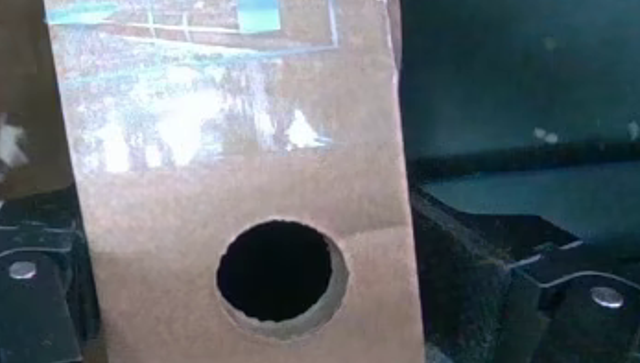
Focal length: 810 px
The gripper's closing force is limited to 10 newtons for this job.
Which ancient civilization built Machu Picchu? The Inca
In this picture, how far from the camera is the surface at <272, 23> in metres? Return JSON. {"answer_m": 0.126}
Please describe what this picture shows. A brown cardboard box with a round hole and a shiny upper part sits between two black gripper parts, with a dark greenish surface on the right.
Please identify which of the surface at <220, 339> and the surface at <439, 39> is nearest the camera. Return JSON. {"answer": "surface at <220, 339>"}
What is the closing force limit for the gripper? The closing force limit is 10 newtons.
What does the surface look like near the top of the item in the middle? Glossy, with bright white reflections
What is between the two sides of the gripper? A brown cardboard box
